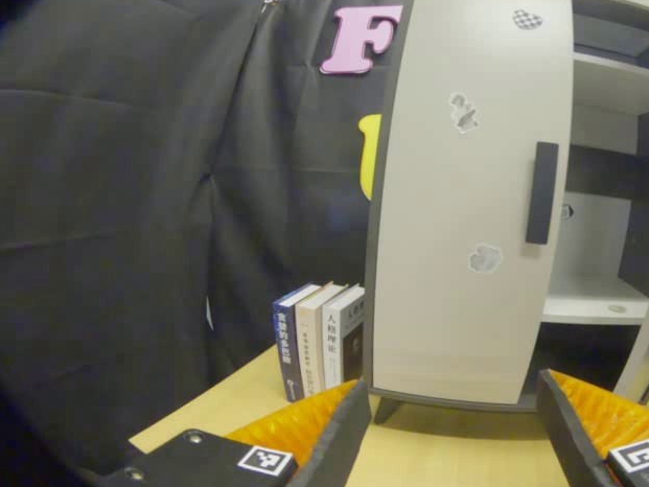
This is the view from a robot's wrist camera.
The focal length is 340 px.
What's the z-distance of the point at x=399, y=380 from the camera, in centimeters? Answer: Estimated at 52.6cm.
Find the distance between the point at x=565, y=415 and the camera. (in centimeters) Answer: Around 8.3cm.
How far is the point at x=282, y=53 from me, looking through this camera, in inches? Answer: It's roughly 40.7in from the lens.
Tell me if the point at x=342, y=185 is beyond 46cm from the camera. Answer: Yes
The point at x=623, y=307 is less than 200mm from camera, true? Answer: No
